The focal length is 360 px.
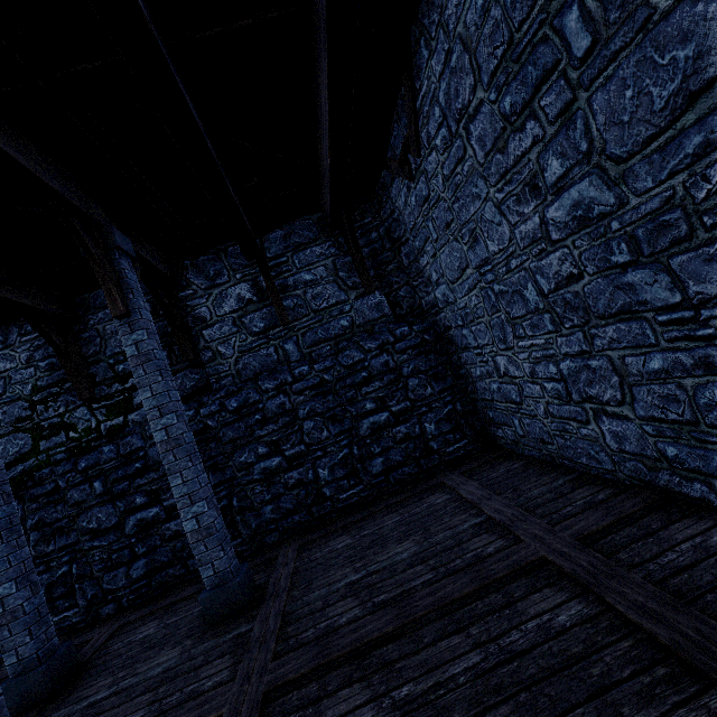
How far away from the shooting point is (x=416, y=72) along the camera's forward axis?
15.7 ft

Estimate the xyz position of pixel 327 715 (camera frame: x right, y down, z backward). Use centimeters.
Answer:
(-22, 251, -252)

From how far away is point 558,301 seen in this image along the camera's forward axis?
386 centimetres

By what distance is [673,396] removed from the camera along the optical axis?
298 centimetres

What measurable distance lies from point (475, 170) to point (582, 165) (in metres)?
1.60

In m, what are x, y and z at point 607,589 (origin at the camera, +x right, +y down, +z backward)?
(1.79, 1.66, -2.58)

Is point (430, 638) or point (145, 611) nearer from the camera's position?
point (430, 638)

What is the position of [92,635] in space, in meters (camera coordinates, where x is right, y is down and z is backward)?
(-4.19, 4.36, -5.64)

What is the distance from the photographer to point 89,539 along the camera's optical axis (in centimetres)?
650

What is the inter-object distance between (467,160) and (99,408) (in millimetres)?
7887

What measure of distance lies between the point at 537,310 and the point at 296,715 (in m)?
4.41

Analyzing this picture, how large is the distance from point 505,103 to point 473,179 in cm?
100

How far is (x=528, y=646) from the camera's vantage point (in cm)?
242

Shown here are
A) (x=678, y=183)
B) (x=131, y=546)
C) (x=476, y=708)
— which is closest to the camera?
(x=476, y=708)

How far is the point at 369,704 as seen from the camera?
8.13 ft

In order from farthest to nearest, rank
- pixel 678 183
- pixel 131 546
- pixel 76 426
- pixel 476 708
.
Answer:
pixel 76 426 → pixel 131 546 → pixel 678 183 → pixel 476 708

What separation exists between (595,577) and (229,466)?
5.83 meters

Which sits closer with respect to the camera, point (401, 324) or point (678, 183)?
point (678, 183)

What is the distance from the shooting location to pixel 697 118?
84.4 inches

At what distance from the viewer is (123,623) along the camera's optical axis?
5.62 meters

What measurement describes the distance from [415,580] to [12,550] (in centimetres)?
507

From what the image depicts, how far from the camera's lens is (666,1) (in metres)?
2.08
